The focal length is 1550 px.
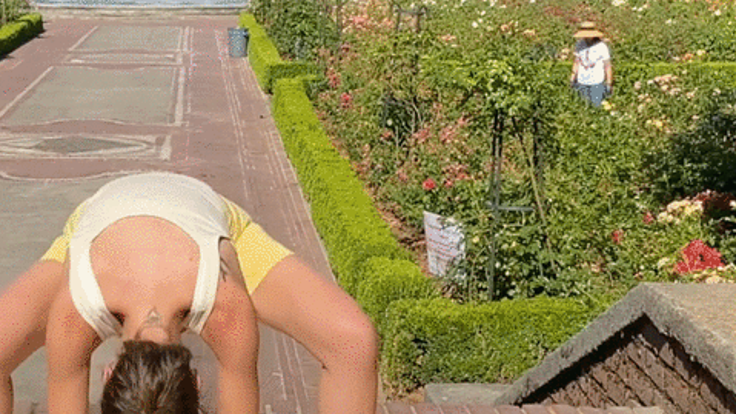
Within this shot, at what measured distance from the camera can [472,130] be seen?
10.2 m

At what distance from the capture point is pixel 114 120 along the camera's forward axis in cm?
1838

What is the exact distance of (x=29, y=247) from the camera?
11.0m

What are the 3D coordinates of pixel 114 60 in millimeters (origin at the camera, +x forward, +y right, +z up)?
(26314, -4335, 2506)

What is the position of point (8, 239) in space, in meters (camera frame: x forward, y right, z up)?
(11.21, -2.64, -0.24)

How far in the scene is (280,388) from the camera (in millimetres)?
7547

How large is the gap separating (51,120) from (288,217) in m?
6.68

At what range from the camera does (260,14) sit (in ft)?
99.2

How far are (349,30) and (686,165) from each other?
1061 cm

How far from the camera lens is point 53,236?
11.4m

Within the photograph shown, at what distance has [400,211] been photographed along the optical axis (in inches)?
446

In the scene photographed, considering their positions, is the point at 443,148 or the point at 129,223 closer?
the point at 129,223

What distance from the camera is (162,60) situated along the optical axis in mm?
26406

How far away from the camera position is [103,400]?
324cm

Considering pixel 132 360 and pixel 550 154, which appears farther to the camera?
pixel 550 154

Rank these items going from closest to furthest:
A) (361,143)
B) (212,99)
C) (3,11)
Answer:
(361,143) → (212,99) → (3,11)

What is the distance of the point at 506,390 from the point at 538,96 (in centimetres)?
214

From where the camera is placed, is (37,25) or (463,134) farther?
(37,25)

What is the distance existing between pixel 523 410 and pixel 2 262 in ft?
17.4

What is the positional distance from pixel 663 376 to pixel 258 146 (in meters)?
10.9

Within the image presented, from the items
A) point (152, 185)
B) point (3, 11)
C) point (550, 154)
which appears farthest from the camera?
point (3, 11)

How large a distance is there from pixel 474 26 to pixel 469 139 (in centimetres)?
1179

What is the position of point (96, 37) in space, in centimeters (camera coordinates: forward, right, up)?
(3119, -552, 344)
